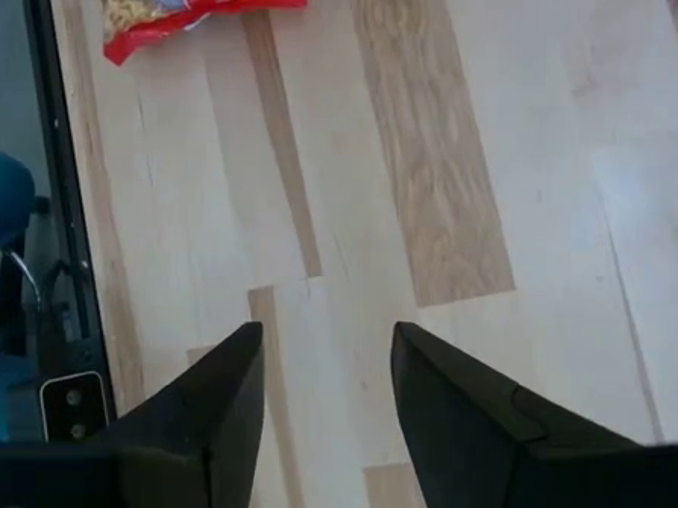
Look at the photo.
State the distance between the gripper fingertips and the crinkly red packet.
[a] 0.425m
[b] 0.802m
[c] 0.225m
[c]
